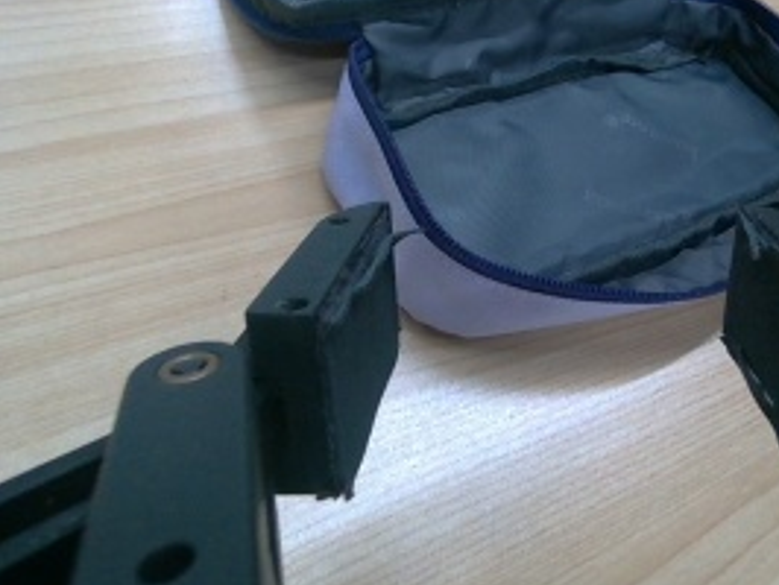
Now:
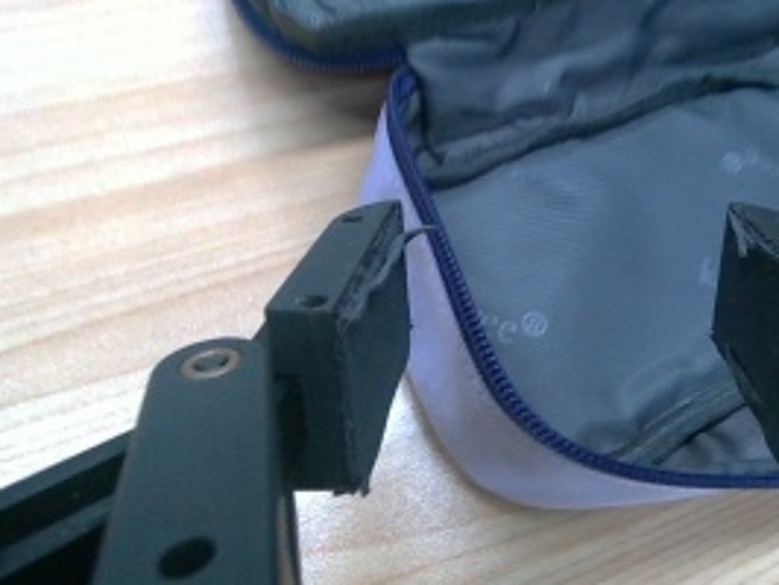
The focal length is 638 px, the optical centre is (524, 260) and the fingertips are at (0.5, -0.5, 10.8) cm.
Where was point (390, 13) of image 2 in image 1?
[350, 1]
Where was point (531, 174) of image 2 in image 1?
[459, 123]
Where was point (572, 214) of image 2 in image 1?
[489, 151]
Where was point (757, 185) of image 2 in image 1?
[630, 137]
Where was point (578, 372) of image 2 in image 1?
[492, 248]
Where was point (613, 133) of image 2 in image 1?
[521, 98]
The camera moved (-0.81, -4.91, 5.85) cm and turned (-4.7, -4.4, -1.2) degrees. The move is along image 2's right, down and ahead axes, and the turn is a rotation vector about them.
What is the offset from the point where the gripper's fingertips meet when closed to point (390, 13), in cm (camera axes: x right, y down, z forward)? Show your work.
In image 1: (350, 1)
Lens distortion: small
Corrected for the turn = (350, 1) rotated by (4.7, 4.4, 1.2) degrees = (402, -60)
Shift in y = -60 - 13 = -73 px
Pixels from centre = -60 - 260 = -320 px
Depth = (focal length · move down - pixels from centre · move ahead) / shift = (638 · (-4.91) - (-320) · 5.85) / (-73) = (-3132.58 - (-1872)) / (-73) = -1260.58 / (-73) = 17.3 cm
Right of the camera = (x - centre x) · depth / focal length = (390 - 524) · 17.3 / 638 = -3.6 cm
Down from the camera = (y - centre y) · depth / focal length = (13 - 260) · 17.3 / 638 = -6.7 cm
From the fingertips = (right, down, depth) - fingertips = (-3.6, -6.7, 17.3) - (0.5, -0.5, 10.8) = (-4.1, -6.2, 6.5) cm
Between the fingers? no
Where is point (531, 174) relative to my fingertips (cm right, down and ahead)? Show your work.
In image 1: (459, 123)
Lens distortion: small
Corrected for the turn = (459, 123) rotated by (4.7, 4.4, 1.2) degrees = (511, 67)
Shift in y = 67 - 174 = -107 px
Pixels from centre = 67 - 260 = -193 px
Depth = (focal length · move down - pixels from centre · move ahead) / shift = (638 · (-4.91) - (-193) · 5.85) / (-107) = (-3132.58 - (-1129.05)) / (-107) = -2003.53 / (-107) = 18.7 cm
Right of the camera = (x - centre x) · depth / focal length = (531 - 524) · 18.7 / 638 = 0.2 cm
Down from the camera = (y - centre y) · depth / focal length = (174 - 260) · 18.7 / 638 = -2.5 cm
From the fingertips = (right, down, depth) - fingertips = (0.2, -2.5, 18.7) - (0.5, -0.5, 10.8) = (-0.3, -2.0, 7.9) cm
Between the fingers? no
